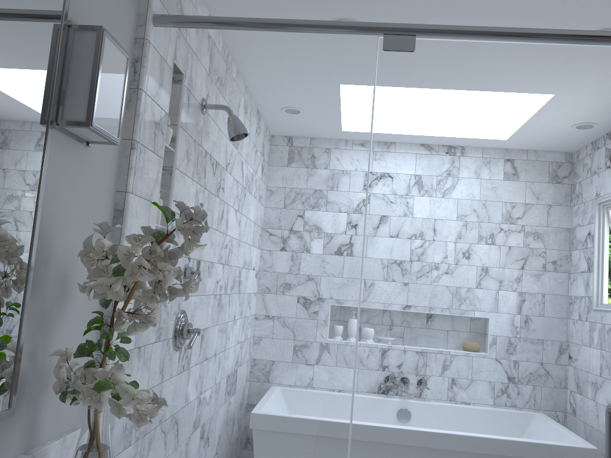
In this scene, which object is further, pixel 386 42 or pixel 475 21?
pixel 475 21

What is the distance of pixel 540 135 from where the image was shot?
6158 mm

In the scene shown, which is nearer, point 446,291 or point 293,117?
point 446,291

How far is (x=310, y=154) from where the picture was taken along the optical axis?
685 cm

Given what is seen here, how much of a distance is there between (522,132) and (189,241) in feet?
19.3

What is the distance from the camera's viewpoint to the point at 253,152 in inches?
254

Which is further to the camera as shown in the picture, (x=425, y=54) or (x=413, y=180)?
(x=413, y=180)

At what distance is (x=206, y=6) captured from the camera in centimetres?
221

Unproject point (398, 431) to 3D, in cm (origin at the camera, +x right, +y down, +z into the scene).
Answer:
(76, 166, 434)

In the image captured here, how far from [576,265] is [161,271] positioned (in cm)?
555

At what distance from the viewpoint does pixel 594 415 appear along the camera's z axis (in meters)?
4.65

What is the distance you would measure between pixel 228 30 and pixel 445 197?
10.5 ft

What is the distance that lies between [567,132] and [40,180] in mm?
6127

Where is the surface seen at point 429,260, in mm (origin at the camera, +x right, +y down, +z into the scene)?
(1392, 351, 5922)

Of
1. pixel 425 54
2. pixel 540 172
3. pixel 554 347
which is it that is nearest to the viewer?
pixel 554 347

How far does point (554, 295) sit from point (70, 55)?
5460 mm

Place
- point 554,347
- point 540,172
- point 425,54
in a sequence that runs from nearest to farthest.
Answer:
point 554,347, point 425,54, point 540,172

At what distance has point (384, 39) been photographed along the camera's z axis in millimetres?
1619

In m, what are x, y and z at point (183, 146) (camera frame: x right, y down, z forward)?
(-1.25, -0.85, 5.43)

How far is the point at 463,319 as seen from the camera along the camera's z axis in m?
5.61

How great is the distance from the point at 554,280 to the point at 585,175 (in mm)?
1326

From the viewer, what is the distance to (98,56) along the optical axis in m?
1.26

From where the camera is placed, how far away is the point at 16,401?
3.88 ft
